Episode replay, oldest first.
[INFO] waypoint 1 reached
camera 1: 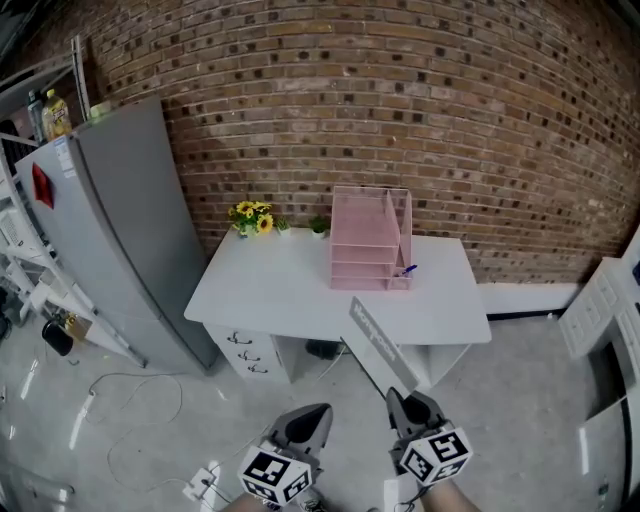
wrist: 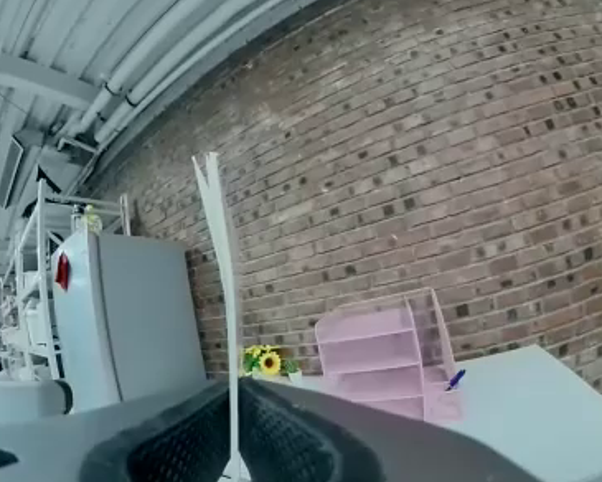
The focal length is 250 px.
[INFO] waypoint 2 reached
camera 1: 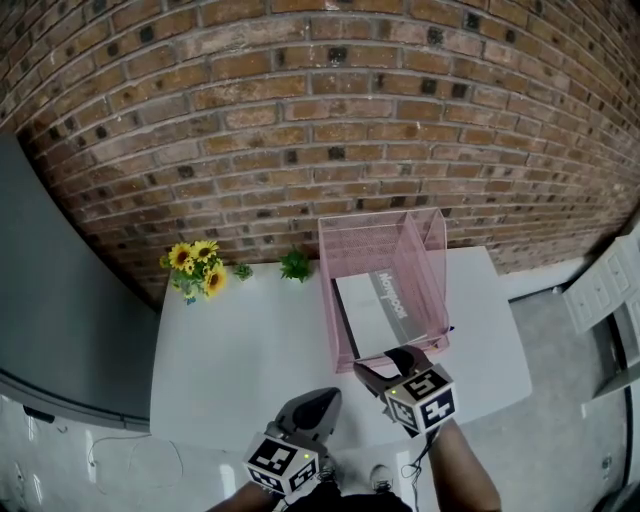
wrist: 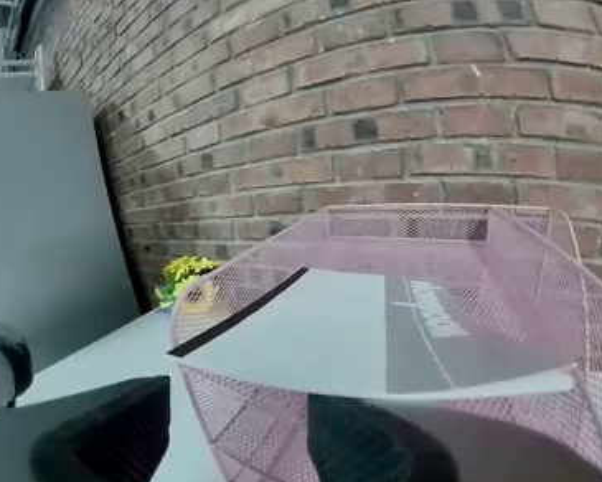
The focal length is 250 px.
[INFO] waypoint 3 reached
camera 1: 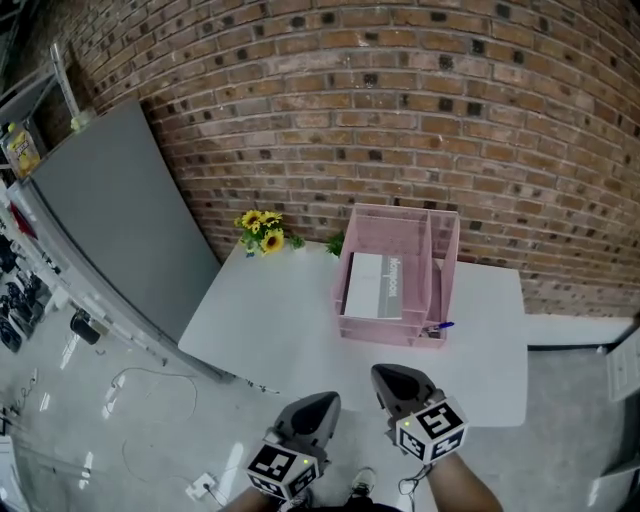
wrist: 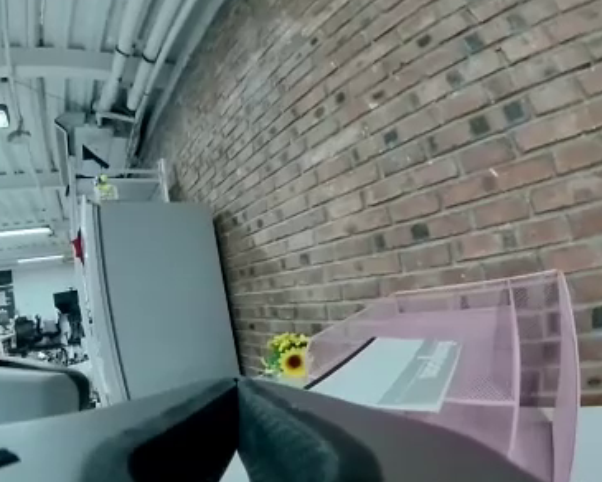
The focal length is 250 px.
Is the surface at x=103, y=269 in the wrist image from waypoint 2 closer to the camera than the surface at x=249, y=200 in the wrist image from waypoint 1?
Yep.
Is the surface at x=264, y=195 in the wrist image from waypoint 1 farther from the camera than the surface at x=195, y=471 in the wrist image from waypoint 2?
Yep.
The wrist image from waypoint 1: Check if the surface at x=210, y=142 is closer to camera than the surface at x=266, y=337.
Nope.
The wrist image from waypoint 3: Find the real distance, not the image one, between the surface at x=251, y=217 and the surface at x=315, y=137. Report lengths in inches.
15.7 inches.
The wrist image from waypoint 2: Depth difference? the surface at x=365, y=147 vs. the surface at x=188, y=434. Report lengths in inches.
5.5 inches.
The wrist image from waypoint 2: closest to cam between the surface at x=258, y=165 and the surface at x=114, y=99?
The surface at x=258, y=165.
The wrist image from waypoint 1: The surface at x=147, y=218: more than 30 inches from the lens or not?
Yep.
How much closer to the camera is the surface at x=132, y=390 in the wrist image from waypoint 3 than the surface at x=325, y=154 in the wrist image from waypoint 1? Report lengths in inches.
15.5 inches.
